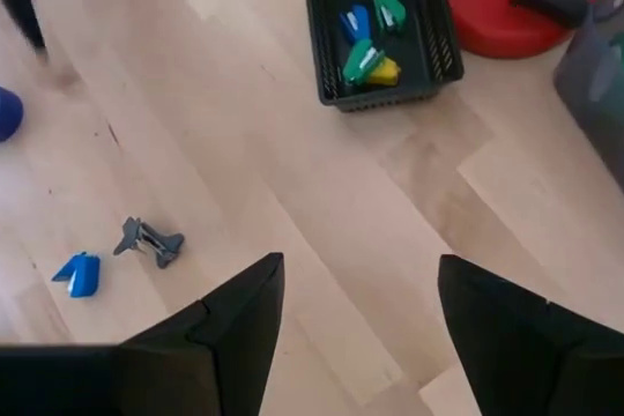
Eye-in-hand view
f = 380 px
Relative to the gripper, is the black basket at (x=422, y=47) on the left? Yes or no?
No
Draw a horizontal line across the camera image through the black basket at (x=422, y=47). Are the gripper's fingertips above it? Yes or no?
No.
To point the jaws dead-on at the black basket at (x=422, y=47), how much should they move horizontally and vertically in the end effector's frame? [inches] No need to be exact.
Right by 3 inches, up by 3 inches.
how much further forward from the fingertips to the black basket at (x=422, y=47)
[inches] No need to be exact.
11 inches.
